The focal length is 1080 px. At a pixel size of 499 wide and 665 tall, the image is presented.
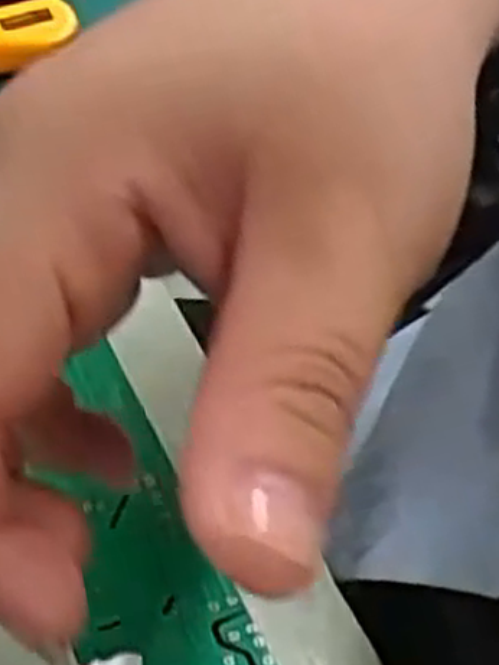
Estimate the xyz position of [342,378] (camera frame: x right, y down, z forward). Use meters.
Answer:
(0.012, 0.006, 0.142)

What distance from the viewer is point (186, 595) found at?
231 mm

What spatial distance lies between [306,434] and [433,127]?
5.9 cm

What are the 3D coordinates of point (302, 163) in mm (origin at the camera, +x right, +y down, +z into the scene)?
(7, -23, 149)

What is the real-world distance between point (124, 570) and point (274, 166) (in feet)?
0.384

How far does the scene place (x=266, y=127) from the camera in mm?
148

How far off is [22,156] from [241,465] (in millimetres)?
51

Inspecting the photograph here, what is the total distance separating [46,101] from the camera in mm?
148

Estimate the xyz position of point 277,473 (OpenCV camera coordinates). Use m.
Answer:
(0.003, 0.017, 0.134)

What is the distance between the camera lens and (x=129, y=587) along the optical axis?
231 millimetres

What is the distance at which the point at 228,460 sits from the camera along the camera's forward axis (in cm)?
13.4

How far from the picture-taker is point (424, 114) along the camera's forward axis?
16.9cm

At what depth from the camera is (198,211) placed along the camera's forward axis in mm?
151

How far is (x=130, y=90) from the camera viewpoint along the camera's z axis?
0.467ft

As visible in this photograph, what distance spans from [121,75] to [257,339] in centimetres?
3.9

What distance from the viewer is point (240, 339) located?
0.473ft

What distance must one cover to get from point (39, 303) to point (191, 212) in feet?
0.082
